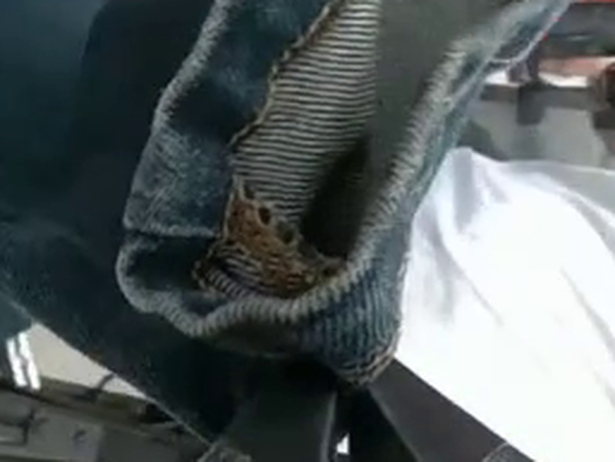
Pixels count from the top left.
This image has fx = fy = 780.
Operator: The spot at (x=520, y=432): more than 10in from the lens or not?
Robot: Yes
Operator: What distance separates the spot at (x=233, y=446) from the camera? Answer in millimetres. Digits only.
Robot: 74
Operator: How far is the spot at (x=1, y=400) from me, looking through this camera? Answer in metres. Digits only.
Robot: 0.373
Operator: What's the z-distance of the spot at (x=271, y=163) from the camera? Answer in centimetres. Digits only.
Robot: 11.2
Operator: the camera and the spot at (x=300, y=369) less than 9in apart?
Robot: Yes
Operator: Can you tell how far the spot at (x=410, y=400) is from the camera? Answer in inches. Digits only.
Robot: 3.4
